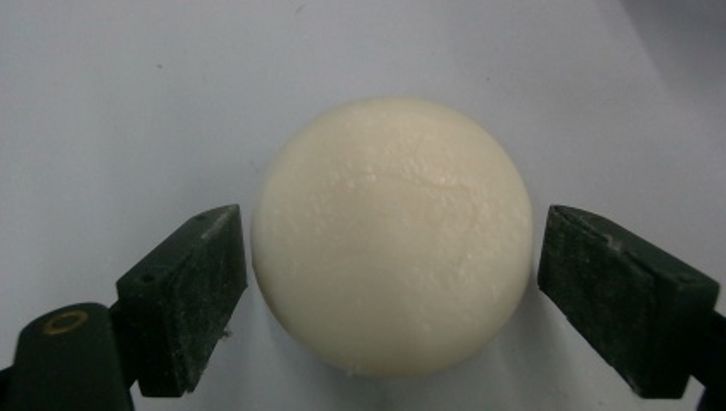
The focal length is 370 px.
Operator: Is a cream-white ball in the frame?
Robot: yes
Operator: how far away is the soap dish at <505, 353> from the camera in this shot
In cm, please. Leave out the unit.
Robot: not found
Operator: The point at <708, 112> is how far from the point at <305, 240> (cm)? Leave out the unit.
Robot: 13.0
